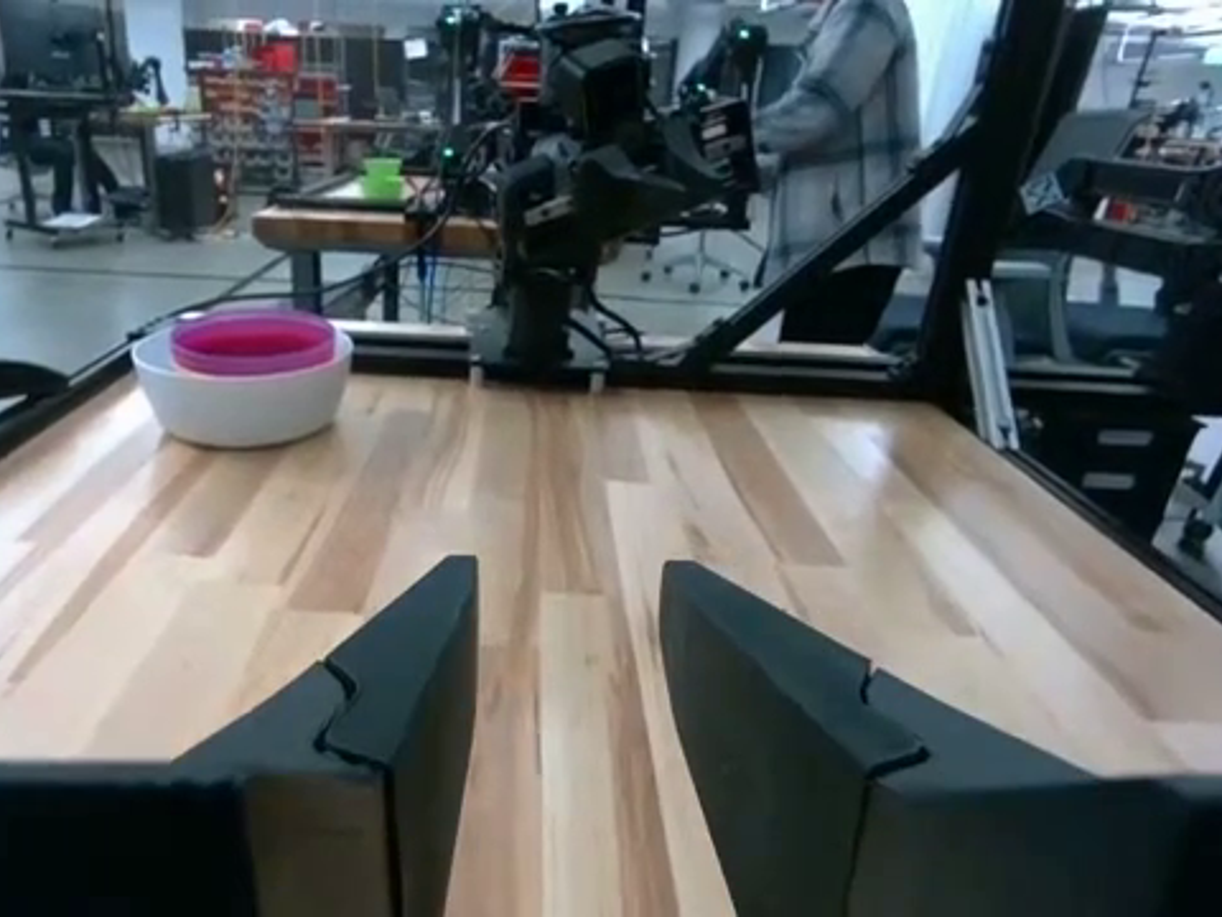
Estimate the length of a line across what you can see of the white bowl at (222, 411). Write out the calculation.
Physical size ≈ 13.9 cm
Opposite edges: (143, 387), (341, 390)
Size in pixels = √((341 − 143)² + (390 − 387)²) = 198 px
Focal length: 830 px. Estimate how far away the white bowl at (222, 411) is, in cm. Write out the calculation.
Depth = focal length × physical size ÷ size in pixels = 830 × 13.9 ÷ 198 = 58.3 cm
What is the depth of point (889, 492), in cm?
56.8
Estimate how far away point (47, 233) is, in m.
5.10
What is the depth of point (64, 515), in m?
0.49
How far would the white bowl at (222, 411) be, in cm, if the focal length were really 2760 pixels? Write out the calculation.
Depth = focal length × physical size ÷ size in pixels = 2760 × 13.9 ÷ 198 = 193.8 cm
